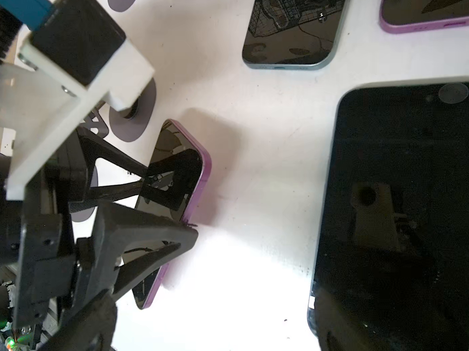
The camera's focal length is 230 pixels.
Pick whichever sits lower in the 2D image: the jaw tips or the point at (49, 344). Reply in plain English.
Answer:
In the 2D image, the point at (49, 344) appears lower than the jaw tips.
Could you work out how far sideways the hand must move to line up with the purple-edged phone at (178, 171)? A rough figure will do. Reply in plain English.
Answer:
The left/right gap between the gripper fingers and the purple-edged phone at (178, 171) measures 1in to the left.
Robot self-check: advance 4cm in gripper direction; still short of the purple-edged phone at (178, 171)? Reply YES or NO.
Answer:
YES
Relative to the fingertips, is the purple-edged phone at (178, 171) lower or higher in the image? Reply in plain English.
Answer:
In the image, the purple-edged phone at (178, 171) appears higher than the fingertips.
